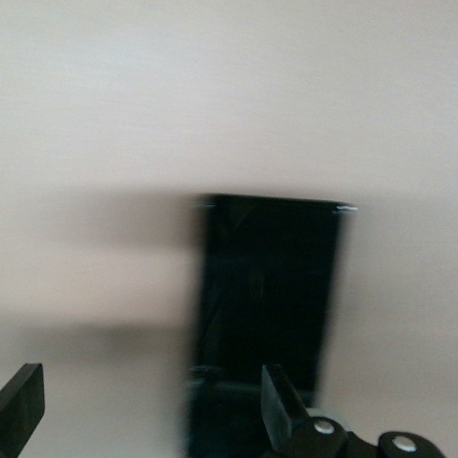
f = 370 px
Q: I need to line up with the slim phone @ (270, 297). How far sideways?
A: 5.7 cm to the right
Q: What is the depth gap between the gripper fingertips and the slim phone @ (270, 297), along the approach direction only?
A: about 2.2 cm
Q: Which way in the onboard image, up or down, gets the tool pointing at the slim phone @ (270, 297)?
A: up
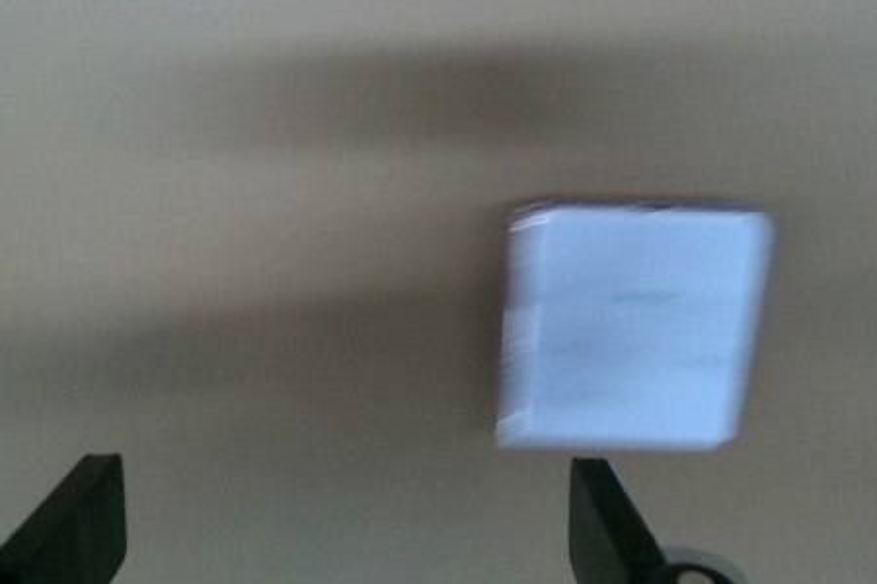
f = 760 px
Q: I need to line up with the pale phone @ (632, 326). How far sideways?
A: 8.5 cm to the right
Q: What is the depth gap between the gripper fingertips and the pale phone @ (632, 326), along the approach direction only?
A: about 7.7 cm
Q: Which way in the onboard image, up or down, gets the tool pointing at the pale phone @ (632, 326)?
A: up
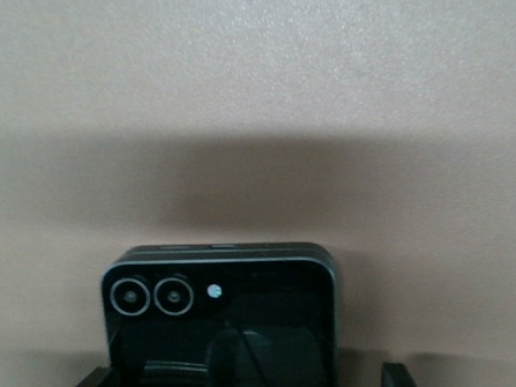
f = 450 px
Q: I need to line up with the small black phone @ (223, 366). How far sideways?
A: 0.7 cm to the left
Q: Which way in the onboard image, up or down, gets the tool pointing at the small black phone @ (223, 366)?
A: up
